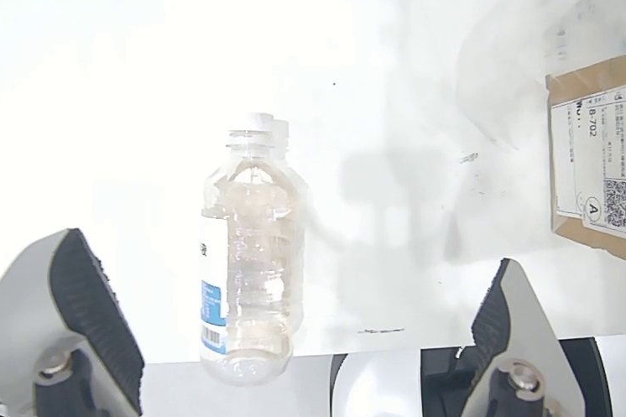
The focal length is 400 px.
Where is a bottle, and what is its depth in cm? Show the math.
Pixel: (250, 219)
Edges: (251, 113), (251, 384)
Apparent span = 384 - 113 = 271 px
Physical span ≈ 19.0 cm
Distance = focal length * physical span / apparent span = 400 * 19.0 / 271 = 28.0 cm
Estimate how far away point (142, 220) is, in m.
0.31
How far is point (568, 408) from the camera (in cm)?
8.8
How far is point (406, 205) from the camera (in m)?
0.30
